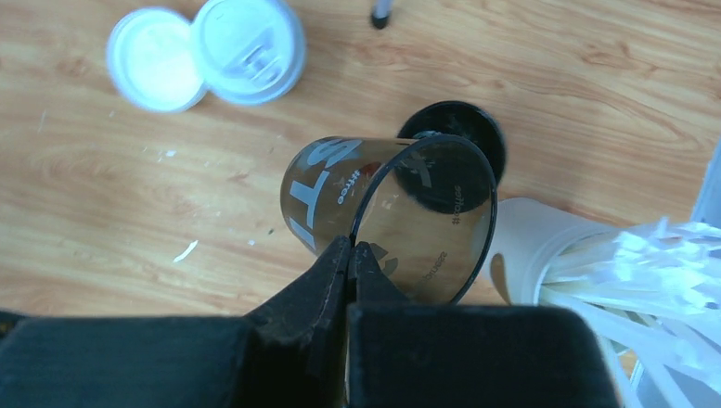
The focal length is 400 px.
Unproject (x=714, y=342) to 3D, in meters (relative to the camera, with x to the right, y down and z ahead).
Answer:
(0.197, 0.077, 0.218)

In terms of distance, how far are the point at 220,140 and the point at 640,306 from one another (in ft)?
1.264

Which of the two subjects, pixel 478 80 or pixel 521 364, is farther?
pixel 478 80

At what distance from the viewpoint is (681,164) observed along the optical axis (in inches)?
17.35

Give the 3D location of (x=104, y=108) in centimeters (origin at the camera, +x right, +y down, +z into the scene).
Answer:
(-26.4, -9.9, 40.8)

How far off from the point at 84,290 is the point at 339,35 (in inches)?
15.35

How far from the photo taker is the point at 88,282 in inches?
17.26

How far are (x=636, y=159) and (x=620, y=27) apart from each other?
0.472 feet

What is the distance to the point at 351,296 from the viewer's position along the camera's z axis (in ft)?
0.318

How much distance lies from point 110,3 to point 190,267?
28.1cm

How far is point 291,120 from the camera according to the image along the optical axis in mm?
417

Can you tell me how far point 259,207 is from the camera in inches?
16.99

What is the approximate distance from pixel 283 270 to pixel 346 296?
361mm

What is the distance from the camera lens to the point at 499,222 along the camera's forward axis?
0.401 m

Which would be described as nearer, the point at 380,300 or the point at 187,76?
the point at 380,300

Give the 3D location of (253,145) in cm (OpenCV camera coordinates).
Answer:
(-11.2, -6.2, 42.0)

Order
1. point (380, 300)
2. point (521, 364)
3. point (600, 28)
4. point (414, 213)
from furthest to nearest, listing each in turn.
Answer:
point (600, 28) > point (414, 213) > point (380, 300) > point (521, 364)

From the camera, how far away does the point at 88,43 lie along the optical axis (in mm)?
397

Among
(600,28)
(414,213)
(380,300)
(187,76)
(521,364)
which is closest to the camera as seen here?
(521,364)

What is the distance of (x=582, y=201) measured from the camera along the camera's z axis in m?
0.443

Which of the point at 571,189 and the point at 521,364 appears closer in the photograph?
the point at 521,364

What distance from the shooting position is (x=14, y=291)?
1.434ft

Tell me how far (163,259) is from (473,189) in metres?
0.373
